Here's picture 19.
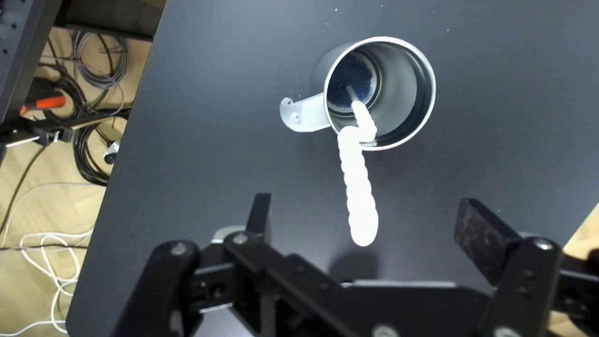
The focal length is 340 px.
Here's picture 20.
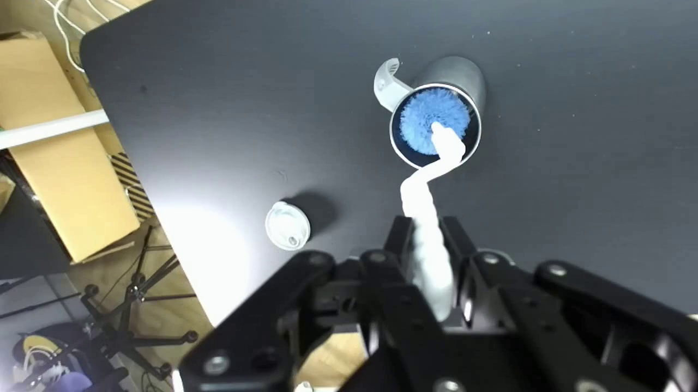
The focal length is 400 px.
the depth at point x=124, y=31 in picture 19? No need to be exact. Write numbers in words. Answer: Thirty-eight inches
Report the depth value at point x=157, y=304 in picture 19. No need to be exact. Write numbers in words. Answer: Three inches
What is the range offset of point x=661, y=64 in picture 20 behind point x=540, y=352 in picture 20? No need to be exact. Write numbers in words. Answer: Sixteen inches
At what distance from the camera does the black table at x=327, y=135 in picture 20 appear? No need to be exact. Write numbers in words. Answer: Twenty-six inches
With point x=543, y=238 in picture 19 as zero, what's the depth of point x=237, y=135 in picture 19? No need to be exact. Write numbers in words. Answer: Fifteen inches
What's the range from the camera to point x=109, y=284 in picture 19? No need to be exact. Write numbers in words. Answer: Twenty-three inches
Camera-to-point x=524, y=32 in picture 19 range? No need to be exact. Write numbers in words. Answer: Eighteen inches
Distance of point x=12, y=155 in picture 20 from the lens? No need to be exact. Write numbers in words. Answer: Fifty inches
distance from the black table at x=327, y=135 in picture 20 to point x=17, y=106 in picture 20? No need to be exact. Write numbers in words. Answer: Fifty inches
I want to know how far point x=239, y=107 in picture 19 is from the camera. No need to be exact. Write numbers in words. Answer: Nineteen inches
